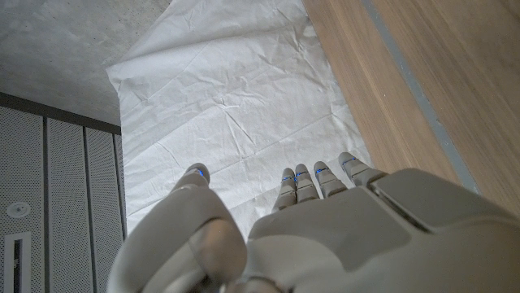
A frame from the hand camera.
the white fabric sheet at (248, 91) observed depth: 22.7in
